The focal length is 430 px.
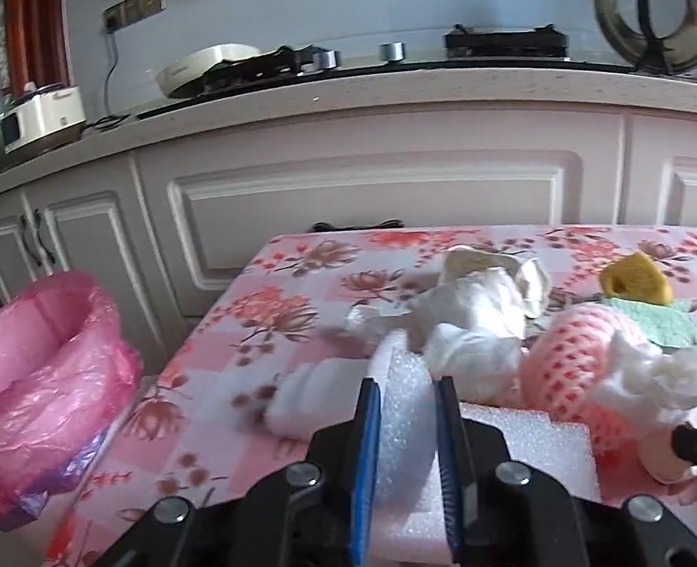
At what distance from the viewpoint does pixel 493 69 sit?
433 millimetres

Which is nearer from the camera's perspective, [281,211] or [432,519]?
[432,519]

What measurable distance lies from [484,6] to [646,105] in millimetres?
645

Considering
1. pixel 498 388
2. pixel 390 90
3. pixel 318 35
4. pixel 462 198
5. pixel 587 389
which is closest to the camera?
pixel 587 389

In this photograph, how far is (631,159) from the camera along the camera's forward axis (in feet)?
1.51

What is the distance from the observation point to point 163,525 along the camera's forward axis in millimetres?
66

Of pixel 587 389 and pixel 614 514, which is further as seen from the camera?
pixel 587 389

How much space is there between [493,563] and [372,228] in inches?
21.11

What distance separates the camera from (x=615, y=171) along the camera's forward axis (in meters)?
0.47

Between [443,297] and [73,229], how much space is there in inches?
31.34

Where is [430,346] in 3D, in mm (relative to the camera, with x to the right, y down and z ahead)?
(48, 37, 249)

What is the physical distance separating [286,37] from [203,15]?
0.28 m

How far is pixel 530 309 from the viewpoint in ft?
1.12

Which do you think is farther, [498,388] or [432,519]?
[498,388]

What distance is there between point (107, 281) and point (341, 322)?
643 millimetres

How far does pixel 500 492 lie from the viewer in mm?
73

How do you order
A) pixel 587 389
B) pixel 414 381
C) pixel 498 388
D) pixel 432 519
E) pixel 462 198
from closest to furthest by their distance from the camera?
pixel 432 519 → pixel 414 381 → pixel 587 389 → pixel 498 388 → pixel 462 198

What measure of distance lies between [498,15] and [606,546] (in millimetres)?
1102

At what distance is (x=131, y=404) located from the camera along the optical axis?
32.8cm

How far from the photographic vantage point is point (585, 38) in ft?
2.68

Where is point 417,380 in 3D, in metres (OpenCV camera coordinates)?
(0.020, 0.029, 0.127)

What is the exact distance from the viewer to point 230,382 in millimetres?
338

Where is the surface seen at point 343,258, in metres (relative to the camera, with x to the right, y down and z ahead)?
(-0.006, -0.030, 0.509)
